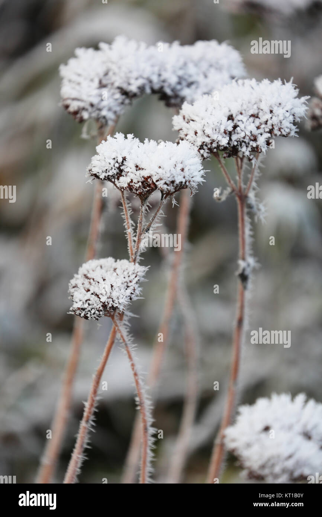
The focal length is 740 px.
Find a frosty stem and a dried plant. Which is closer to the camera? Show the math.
Frosty stem: pixel (74, 348), depth ≈ 37.2 cm
Dried plant: pixel (241, 141), depth ≈ 28.4 cm
Comparison: 28.4 < 37.2
Closer: dried plant
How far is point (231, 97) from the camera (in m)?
0.288
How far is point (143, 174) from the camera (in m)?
0.269
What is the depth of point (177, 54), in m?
0.327
